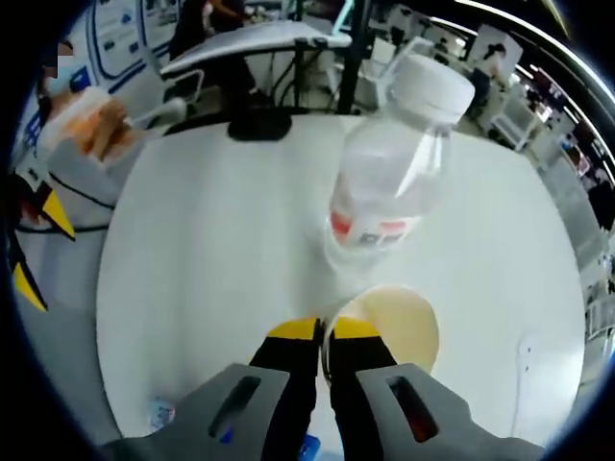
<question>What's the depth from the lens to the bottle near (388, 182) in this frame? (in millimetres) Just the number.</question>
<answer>82</answer>
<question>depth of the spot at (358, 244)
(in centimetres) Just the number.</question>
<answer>12.1</answer>
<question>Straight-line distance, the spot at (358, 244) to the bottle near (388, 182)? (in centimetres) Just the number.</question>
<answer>4.9</answer>
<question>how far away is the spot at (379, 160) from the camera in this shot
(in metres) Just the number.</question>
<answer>0.082</answer>
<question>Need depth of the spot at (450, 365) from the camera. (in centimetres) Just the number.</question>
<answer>14.0</answer>
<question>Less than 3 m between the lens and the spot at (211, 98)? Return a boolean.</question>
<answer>True</answer>
